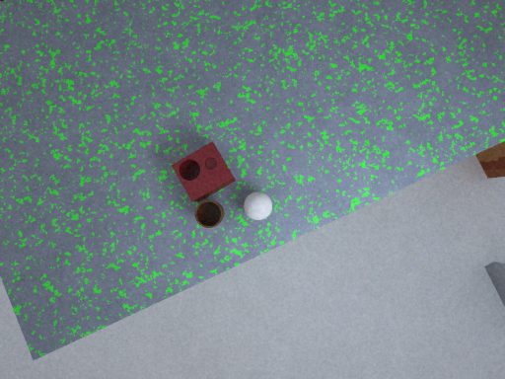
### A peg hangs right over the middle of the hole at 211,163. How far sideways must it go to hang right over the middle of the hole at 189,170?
Approximately 4 cm.

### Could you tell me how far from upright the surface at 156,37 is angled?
Approximately 90°.

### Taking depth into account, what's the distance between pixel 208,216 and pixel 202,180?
Approximately 9 cm.

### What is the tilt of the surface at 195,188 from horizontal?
Approximately 0°.

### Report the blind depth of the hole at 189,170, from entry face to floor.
Approximately 5 cm.

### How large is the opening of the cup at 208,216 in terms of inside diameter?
Approximately 4 cm.

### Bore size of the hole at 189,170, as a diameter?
Approximately 4 cm.

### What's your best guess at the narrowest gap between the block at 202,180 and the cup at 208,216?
Approximately 1 cm.

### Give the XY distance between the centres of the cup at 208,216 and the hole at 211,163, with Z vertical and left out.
Approximately 9 cm.

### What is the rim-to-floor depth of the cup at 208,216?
Approximately 5 cm.

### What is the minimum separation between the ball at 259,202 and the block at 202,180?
Approximately 4 cm.

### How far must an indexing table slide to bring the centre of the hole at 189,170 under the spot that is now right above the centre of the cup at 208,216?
Approximately 9 cm.

